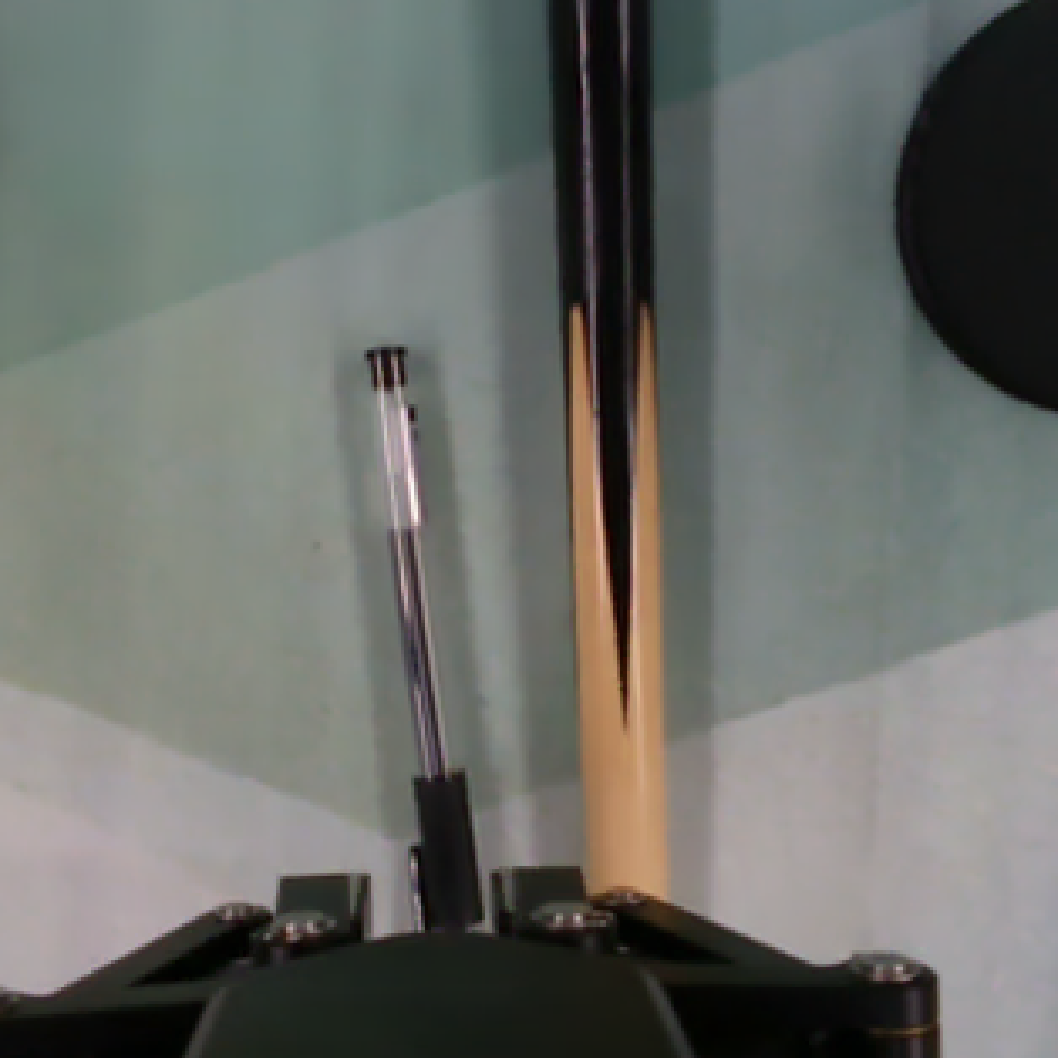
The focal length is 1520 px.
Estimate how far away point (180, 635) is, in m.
0.30
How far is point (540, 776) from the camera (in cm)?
30.2
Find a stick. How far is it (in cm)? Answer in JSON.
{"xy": [601, 416], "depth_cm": 28.3}
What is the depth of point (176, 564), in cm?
29.8
